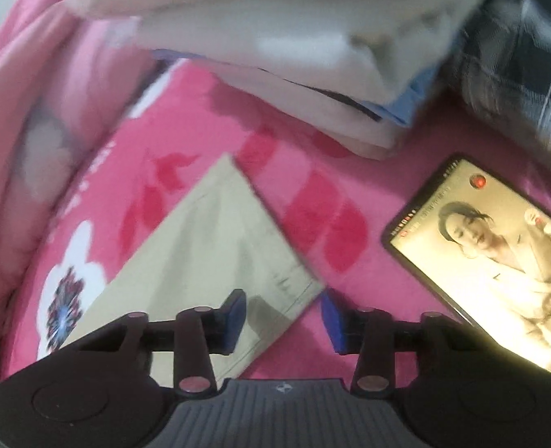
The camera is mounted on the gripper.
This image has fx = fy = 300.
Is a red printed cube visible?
No
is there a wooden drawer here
No
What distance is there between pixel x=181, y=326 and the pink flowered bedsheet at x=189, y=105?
332 millimeters
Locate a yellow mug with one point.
No yellow mug visible
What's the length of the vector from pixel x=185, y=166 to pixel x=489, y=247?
269 millimeters
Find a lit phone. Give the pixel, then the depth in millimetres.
x=499, y=262, 116 millimeters
